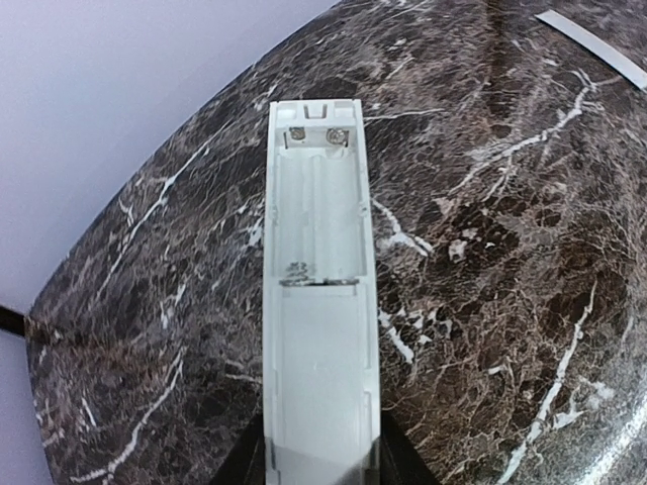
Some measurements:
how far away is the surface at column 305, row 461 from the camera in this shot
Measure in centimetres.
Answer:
Around 7.4 cm.
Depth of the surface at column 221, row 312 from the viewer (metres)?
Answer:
That's 0.269 m.
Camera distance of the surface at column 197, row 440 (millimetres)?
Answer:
Roughly 228 mm.
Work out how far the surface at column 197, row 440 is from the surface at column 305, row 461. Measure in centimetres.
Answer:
About 20.3 cm apart.
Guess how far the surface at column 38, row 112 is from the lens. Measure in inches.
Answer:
Roughly 12.4 in.
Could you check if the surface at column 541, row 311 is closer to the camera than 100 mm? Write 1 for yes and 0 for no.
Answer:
0
